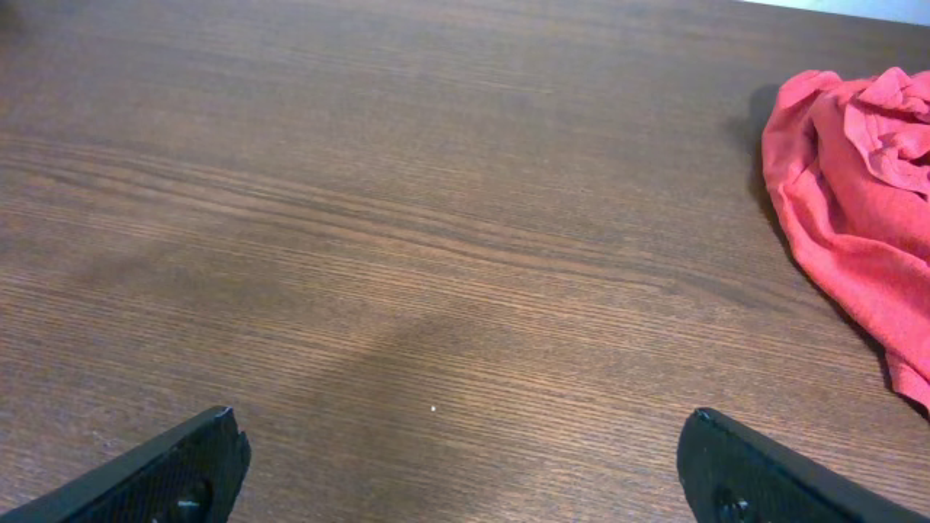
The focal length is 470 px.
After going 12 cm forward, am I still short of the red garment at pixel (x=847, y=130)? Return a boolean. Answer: True
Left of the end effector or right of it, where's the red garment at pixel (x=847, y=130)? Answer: Right.
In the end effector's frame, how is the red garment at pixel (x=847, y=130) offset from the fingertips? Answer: Right: 22.2 cm; up: 2.8 cm; forward: 20.6 cm.
